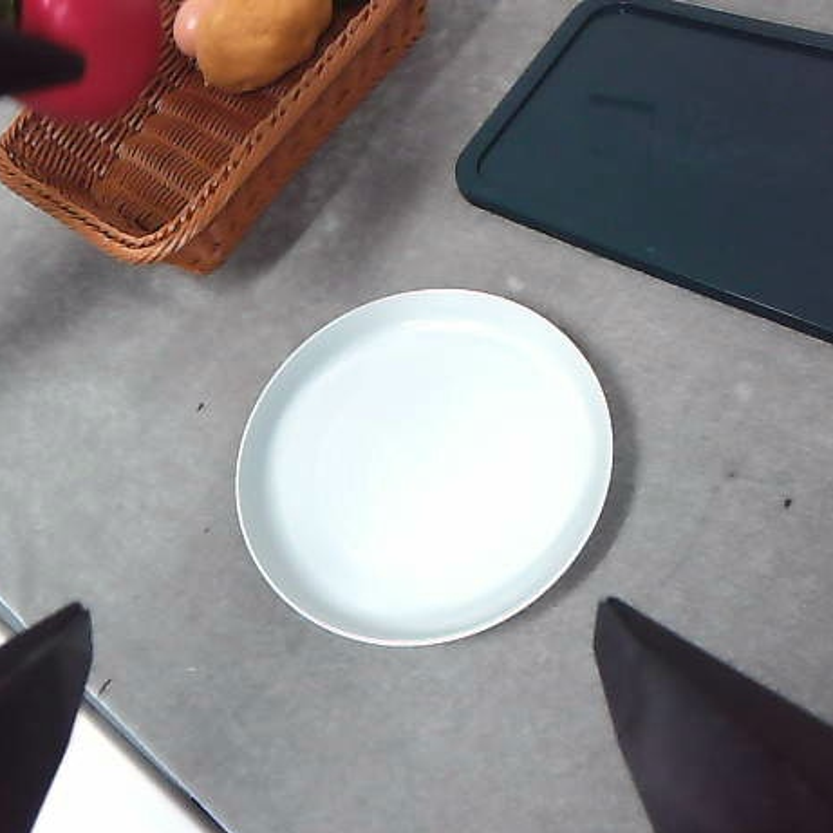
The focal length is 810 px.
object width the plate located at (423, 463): 185 mm
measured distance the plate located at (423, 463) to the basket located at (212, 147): 284 mm
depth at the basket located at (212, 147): 549 mm
